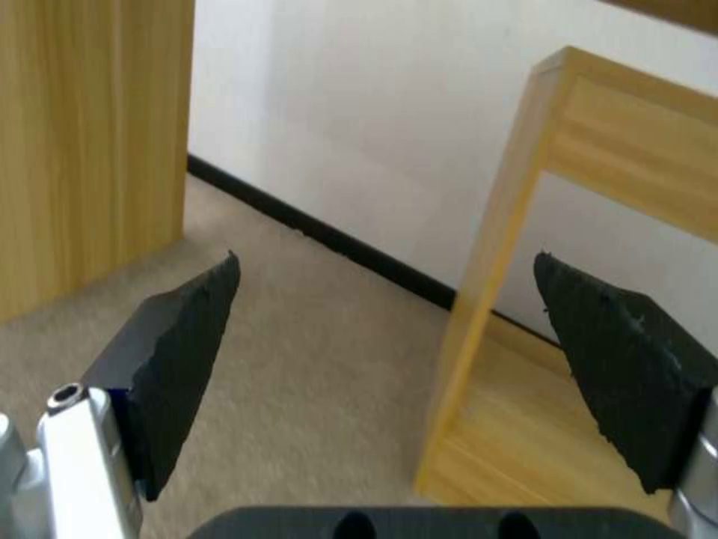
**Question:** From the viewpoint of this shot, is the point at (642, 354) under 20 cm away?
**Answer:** Yes

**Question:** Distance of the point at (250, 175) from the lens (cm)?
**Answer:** Depth: 107.2 cm.

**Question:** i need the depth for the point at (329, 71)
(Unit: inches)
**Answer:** Maybe 35.8 in.

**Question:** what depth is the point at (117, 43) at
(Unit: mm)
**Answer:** It's about 593 mm away.

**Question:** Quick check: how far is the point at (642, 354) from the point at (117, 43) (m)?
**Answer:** Best guess: 0.744 m.

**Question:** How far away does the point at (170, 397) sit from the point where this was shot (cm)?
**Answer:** Close to 8.5 cm.

